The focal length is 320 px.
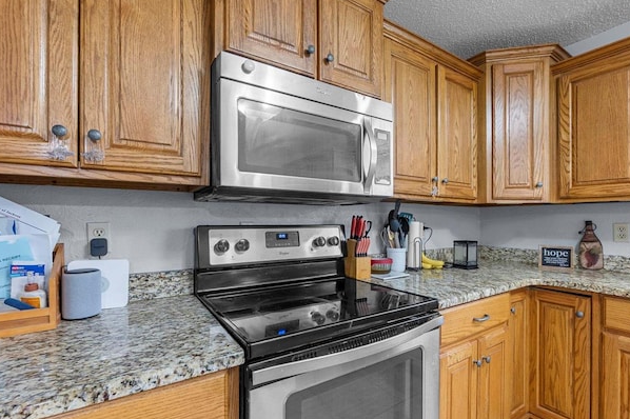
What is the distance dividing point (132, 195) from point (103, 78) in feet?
1.55

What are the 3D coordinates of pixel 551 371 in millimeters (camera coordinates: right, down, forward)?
(1267, 866, 1674)

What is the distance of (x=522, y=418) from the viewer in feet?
5.68

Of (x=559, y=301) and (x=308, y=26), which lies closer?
(x=308, y=26)

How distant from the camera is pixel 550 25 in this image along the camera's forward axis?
1941 mm

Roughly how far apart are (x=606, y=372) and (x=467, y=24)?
1.99 metres

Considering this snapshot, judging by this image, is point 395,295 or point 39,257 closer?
point 39,257

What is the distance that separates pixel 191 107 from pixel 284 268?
2.62ft

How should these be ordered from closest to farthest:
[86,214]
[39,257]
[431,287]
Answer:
[39,257], [86,214], [431,287]

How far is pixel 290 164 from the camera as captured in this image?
122 cm

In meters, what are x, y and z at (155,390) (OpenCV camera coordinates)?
(-0.35, 0.40, 0.71)

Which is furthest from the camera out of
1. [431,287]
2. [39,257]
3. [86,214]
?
[431,287]

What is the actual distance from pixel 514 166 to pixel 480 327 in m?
1.10

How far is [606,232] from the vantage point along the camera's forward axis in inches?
77.7

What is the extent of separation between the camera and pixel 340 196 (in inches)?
55.1

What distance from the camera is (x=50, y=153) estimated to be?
90 centimetres

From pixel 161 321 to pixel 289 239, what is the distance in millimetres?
686

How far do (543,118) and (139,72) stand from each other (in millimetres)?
2167

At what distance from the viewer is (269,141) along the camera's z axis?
118 centimetres

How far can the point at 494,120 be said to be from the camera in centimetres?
201

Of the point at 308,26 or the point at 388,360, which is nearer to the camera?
the point at 388,360

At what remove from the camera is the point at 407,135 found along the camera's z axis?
67.3 inches

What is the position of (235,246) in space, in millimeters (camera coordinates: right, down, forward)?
(-345, 164, 1415)
